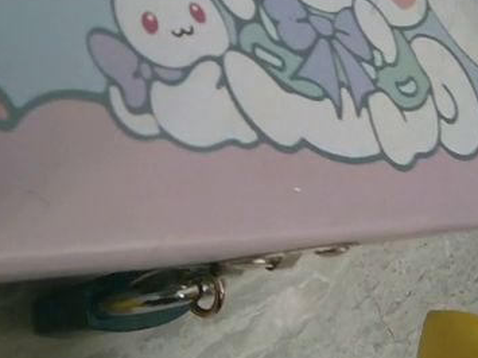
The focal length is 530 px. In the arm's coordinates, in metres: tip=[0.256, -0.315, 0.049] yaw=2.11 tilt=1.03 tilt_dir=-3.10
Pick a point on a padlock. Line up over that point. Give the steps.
Padlock: at (96, 306)
Where the gripper would land: (103, 341)
Gap right in the image ≈ -0.017 m
Gap up in the image ≈ 0.005 m
Image right, in the arm's axes = (cos(yaw), sin(yaw)) = (cos(2.11), sin(2.11)) = (-0.513, 0.858)
Image up, in the arm's axes = (-sin(yaw), cos(yaw)) = (-0.858, -0.513)
Move = gap right × image right + gap up × image up = -0.017 × (-0.513, 0.858) + 0.005 × (-0.858, -0.513) = (0.004, -0.017) m
New position = tip + move = (0.256, -0.315) + (0.004, -0.017) = (0.260, -0.332) m
Distance to move = √(0.004² + (-0.017)²) = 0.017 m
Lined up before the move (within 0.02 m)? 0.017 < 0.02, so yes
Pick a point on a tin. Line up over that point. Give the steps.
Tin: at (28, 88)
Where the gripper would land: (103, 341)
Gap right in the image ≈ -0.048 m
Gap up in the image ≈ 0.018 m
Image right, in the arm's axes = (cos(yaw), sin(yaw)) = (cos(2.11), sin(2.11)) = (-0.513, 0.858)
Image up, in the arm's axes = (-sin(yaw), cos(yaw)) = (-0.858, -0.513)
Move = gap right × image right + gap up × image up = -0.048 × (-0.513, 0.858) + 0.018 × (-0.858, -0.513) = (0.009, -0.050) m
New position = tip + move = (0.256, -0.315) + (0.009, -0.050) = (0.265, -0.365) m
Distance to move = √(0.009² + (-0.050)²) = 0.051 m
Lined up before the move (within 0.02 m)? 0.051 ≥ 0.02, so no
